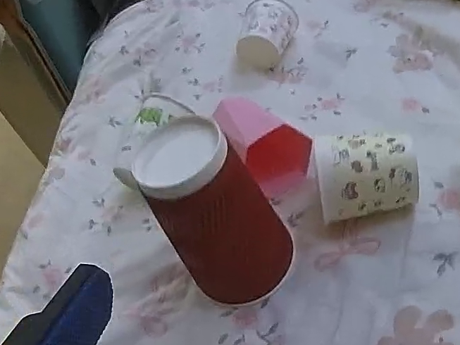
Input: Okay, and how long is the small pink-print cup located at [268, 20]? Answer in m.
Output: 0.091 m
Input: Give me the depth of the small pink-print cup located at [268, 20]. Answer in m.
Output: 0.500 m
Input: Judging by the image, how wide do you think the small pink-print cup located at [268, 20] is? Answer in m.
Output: 0.061 m
